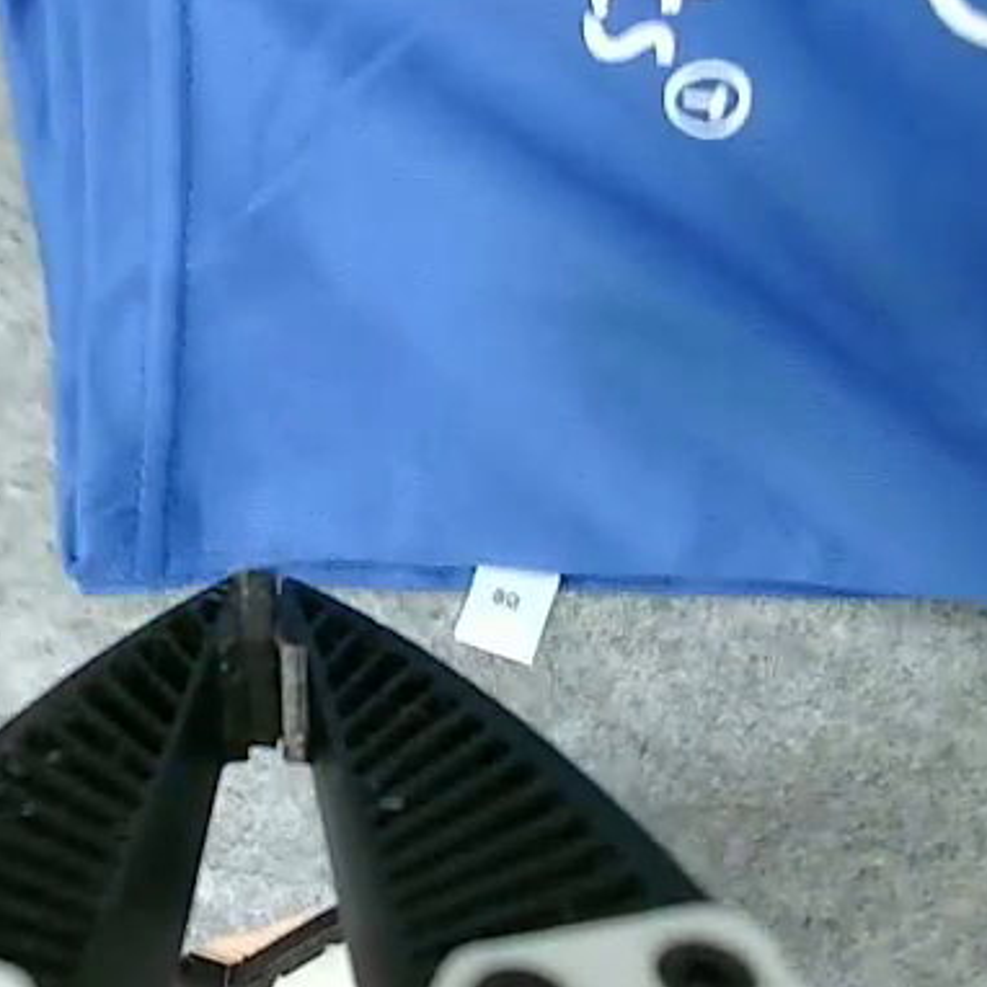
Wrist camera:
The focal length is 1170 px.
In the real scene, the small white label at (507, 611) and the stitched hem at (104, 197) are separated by 10.2 centimetres, point to point.
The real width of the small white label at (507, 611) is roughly 1.5 centimetres.
